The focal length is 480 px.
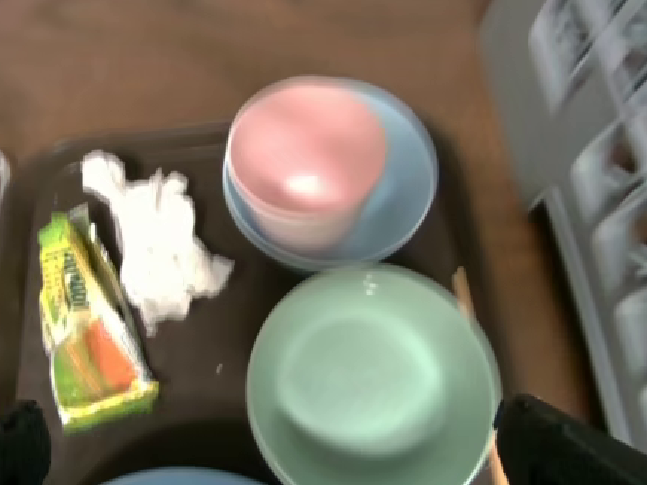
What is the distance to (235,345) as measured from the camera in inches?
11.19

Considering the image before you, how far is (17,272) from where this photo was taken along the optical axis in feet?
0.954

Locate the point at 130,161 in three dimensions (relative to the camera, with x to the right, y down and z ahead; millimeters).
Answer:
(-136, -57, 328)

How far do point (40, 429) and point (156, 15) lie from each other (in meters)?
0.379

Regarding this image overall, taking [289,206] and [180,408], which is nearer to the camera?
[289,206]

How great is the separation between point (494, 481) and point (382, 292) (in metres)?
0.117

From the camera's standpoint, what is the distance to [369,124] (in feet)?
0.793

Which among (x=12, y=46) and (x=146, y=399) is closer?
(x=146, y=399)

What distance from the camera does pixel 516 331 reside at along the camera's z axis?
0.300m

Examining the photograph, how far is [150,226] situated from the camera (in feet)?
0.930

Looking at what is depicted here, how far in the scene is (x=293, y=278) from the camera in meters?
0.302

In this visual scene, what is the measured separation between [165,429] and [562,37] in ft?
1.035

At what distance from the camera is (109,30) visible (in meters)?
0.377

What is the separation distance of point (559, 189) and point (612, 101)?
0.056 metres

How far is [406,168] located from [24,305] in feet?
0.820

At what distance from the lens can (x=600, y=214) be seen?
264mm

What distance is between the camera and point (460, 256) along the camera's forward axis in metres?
0.315

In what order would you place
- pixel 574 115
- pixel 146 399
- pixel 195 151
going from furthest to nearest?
pixel 195 151
pixel 574 115
pixel 146 399

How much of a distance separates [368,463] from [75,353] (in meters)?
0.178

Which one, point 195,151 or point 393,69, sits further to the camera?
point 393,69

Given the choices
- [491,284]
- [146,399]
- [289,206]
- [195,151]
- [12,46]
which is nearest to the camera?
[289,206]

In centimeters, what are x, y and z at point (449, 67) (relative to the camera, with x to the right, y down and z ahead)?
(9.3, -13.0, 37.5)

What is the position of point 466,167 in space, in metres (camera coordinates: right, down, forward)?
(0.095, -0.051, 0.341)
